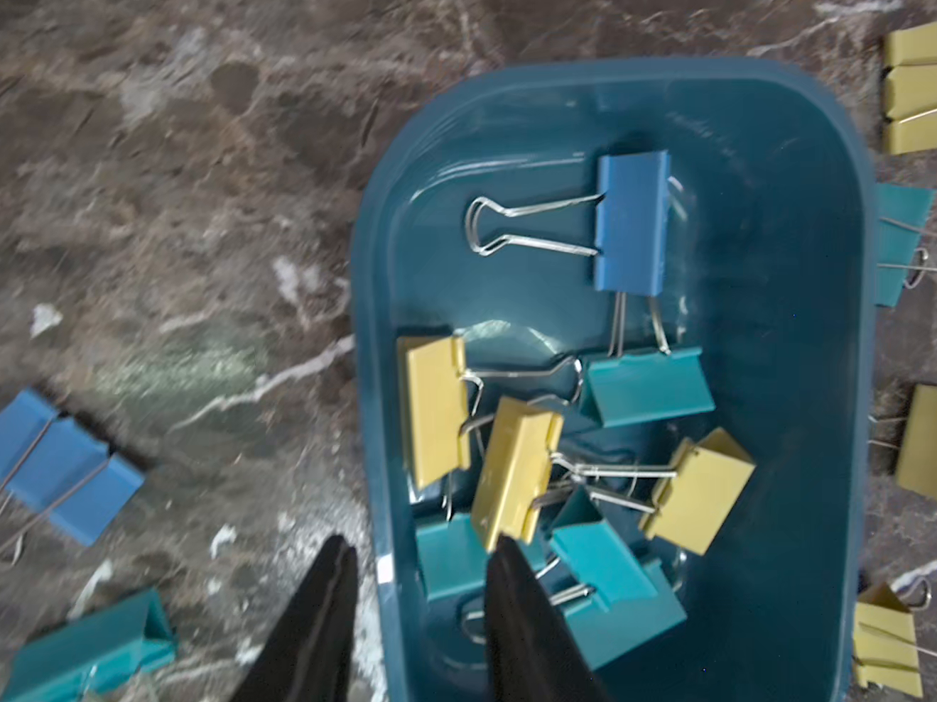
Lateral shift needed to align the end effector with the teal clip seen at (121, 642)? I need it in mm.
left: 108 millimeters

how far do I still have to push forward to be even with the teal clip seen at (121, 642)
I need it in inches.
~1.5 inches

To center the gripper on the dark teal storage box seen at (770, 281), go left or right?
right

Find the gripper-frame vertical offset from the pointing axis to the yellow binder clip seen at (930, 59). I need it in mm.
up: 79 millimeters

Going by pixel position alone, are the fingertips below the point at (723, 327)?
yes

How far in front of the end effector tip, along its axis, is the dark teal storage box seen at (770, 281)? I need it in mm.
~95 millimeters

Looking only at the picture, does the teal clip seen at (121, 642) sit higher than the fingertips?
no

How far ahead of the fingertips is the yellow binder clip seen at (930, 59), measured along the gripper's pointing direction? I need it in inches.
~6.4 inches

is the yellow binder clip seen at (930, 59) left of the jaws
no

